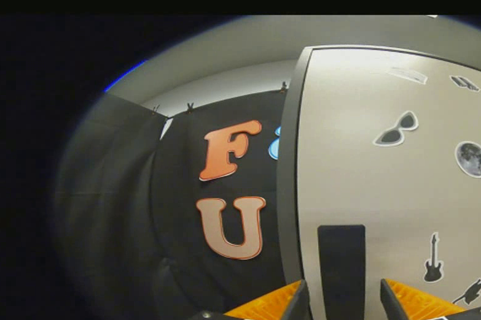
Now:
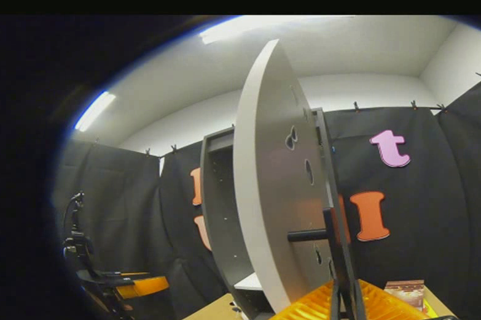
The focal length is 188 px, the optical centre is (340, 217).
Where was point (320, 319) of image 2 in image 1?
moved
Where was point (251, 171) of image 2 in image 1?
moved
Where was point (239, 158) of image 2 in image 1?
moved
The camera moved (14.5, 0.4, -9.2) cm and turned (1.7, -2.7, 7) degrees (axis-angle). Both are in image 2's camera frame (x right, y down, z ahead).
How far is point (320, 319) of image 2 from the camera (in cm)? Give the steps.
In image 1: it moved, so can't triangulate
Estimated depth: about 8.7 cm
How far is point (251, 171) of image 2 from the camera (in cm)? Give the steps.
In image 1: it moved, so can't triangulate
Estimated depth: about 10.2 cm
